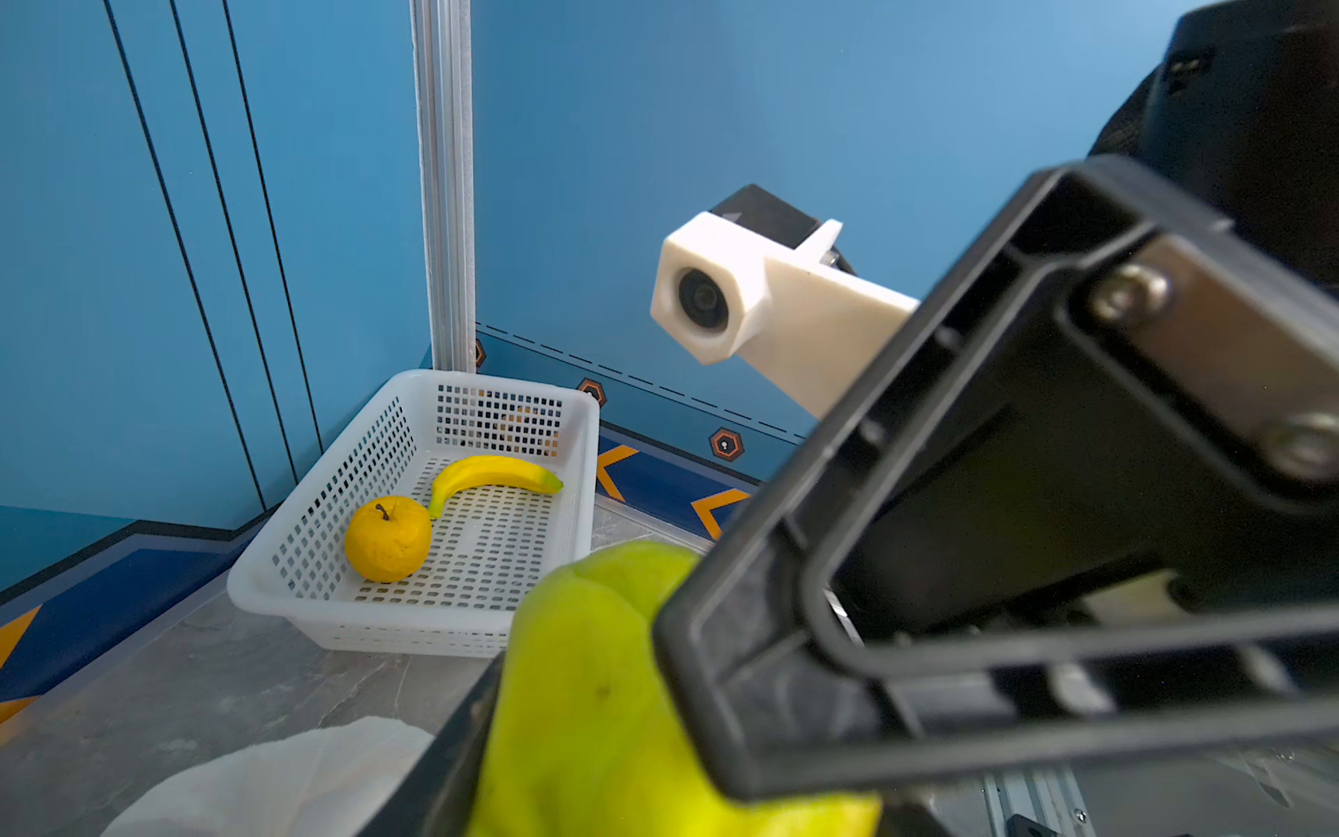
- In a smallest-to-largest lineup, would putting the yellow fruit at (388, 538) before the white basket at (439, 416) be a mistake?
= no
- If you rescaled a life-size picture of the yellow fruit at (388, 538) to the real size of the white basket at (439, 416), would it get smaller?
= no
